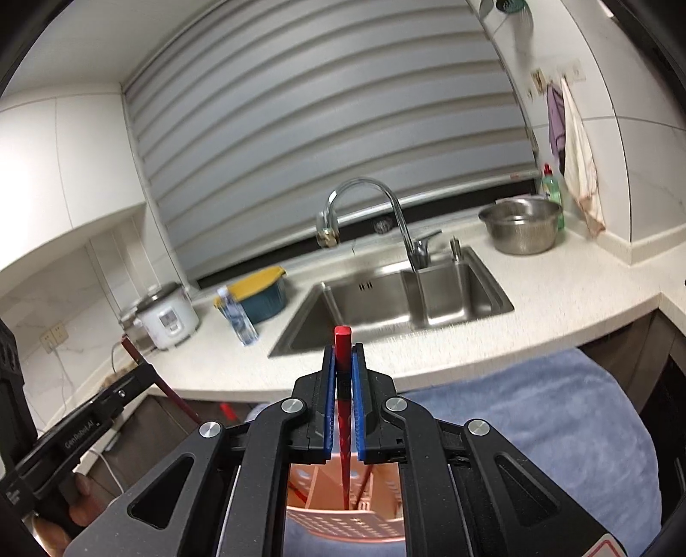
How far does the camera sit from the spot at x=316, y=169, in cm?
90.2 cm
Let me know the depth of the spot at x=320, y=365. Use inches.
21.1 in
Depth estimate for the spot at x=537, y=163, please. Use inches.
28.4 in
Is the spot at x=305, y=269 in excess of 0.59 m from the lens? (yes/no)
yes
